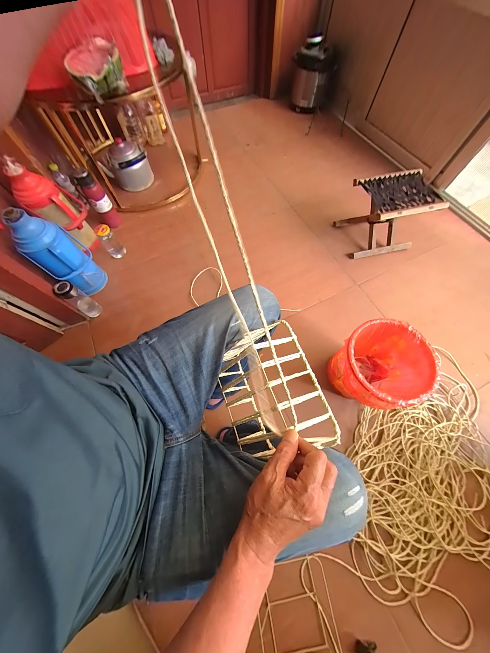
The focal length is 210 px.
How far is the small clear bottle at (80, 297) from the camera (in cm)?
86.6
